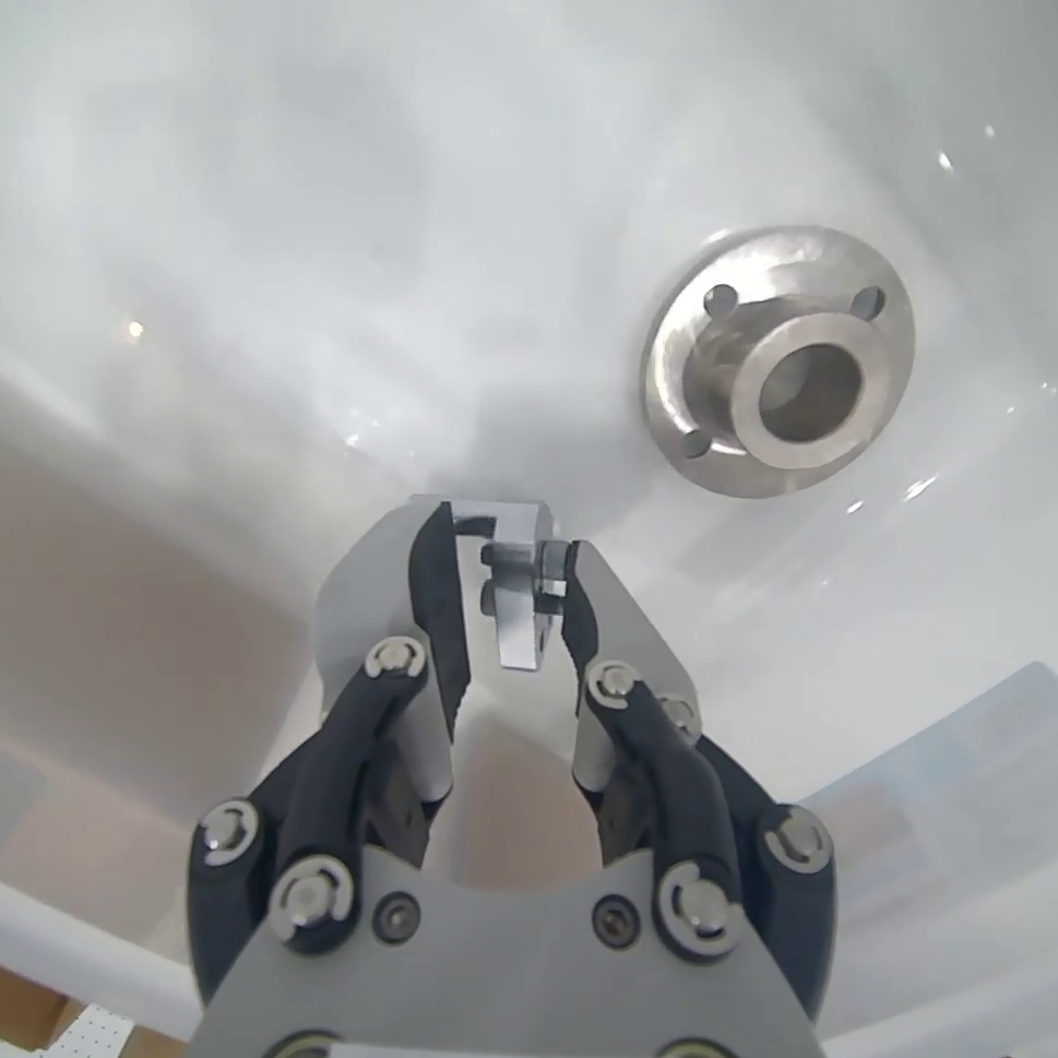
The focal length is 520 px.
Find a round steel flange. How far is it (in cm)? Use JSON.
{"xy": [758, 388], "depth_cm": 10.3}
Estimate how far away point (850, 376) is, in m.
0.105
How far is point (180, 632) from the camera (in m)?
0.125
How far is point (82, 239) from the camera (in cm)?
10.9
